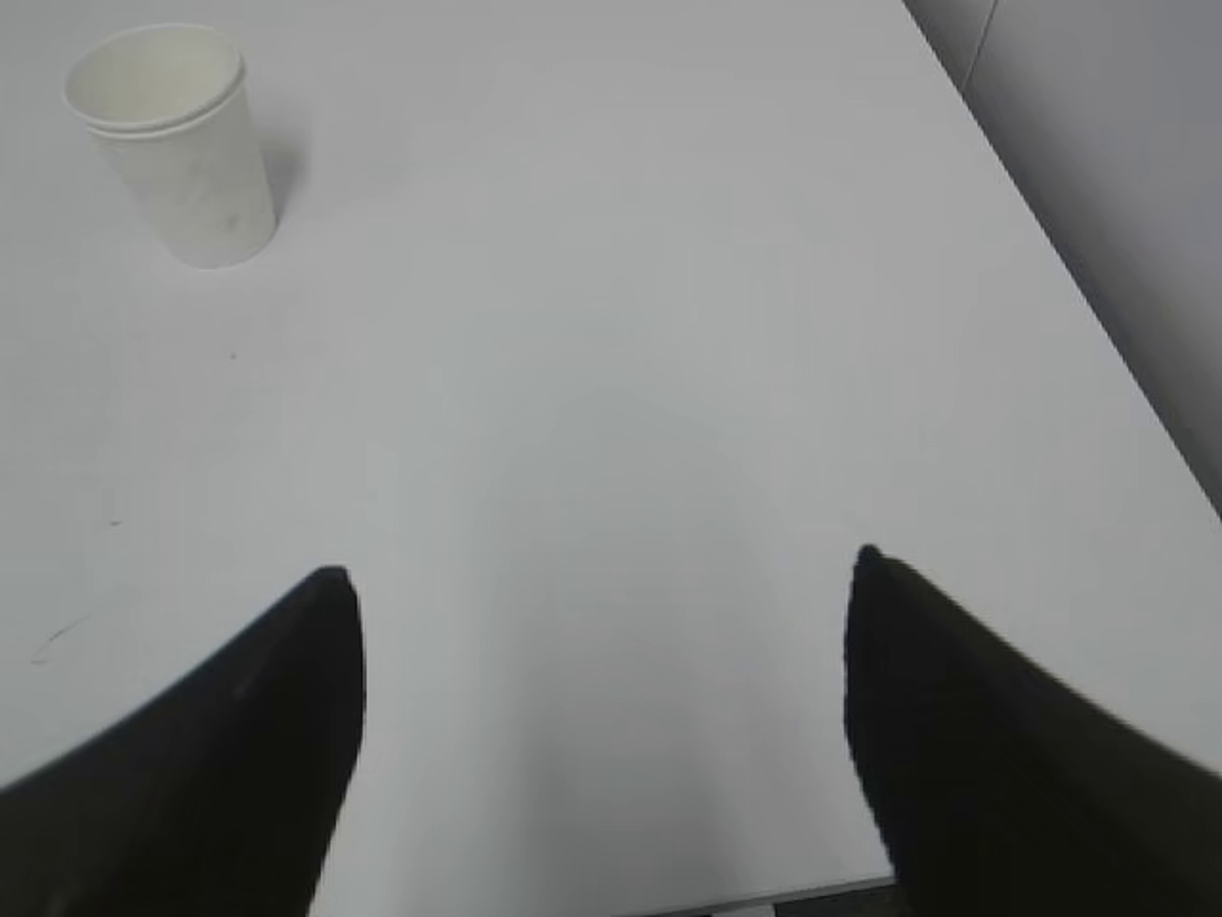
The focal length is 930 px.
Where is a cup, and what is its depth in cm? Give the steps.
Pixel: (159, 90)
Endpoints: (126, 183), (246, 101)
Size in pixels = sqrt((246 - 126)^2 + (183 - 101)^2) = 145 px
Physical size: about 6.2 cm
Depth = focal length * physical size / size in pixels = 930 * 6.2 / 145 = 39.8 cm
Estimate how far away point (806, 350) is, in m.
0.426
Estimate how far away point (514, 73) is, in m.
0.551
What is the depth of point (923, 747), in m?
0.099
